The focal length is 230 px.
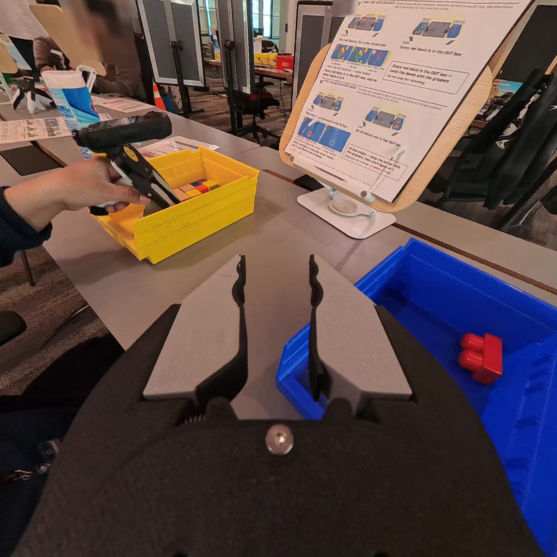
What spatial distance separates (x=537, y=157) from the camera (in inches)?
46.21

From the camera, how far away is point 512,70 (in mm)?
1826

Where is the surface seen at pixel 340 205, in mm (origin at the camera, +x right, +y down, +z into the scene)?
(161, -189, 609)

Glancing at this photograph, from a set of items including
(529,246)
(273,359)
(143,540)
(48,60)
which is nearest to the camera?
(143,540)

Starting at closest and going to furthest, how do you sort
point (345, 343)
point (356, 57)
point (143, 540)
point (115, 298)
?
1. point (143, 540)
2. point (345, 343)
3. point (115, 298)
4. point (356, 57)

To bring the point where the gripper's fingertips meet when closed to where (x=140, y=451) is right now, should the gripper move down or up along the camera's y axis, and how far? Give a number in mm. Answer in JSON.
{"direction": "down", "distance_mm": 50}

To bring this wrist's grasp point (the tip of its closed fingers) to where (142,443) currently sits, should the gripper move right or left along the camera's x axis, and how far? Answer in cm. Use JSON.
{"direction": "left", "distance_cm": 3.0}

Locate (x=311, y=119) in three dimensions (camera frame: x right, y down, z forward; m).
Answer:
(0.071, -0.341, 0.501)

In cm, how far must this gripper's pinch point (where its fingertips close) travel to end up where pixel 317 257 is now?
3.2

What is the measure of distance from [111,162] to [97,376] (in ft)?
1.273

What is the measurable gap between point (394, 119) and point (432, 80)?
6.6 cm

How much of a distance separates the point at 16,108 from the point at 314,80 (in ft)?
4.796

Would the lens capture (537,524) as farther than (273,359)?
No

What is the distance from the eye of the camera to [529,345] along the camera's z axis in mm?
314

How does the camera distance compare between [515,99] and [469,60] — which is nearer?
[469,60]

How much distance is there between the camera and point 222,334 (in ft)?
0.262

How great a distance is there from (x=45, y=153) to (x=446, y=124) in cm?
117.7

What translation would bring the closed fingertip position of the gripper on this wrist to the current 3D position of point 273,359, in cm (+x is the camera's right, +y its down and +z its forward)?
(-0.6, 12.7, 17.3)

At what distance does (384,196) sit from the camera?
0.412m

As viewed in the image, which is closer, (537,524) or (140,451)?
(140,451)

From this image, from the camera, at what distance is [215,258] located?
460 mm

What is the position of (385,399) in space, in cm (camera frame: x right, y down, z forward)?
(2.8, 3.2, 6.2)

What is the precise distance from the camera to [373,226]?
0.563m

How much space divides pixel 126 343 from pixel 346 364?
1.171ft

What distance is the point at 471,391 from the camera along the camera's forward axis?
0.309 m

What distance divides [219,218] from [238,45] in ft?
3.119

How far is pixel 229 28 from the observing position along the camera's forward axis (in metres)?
0.966
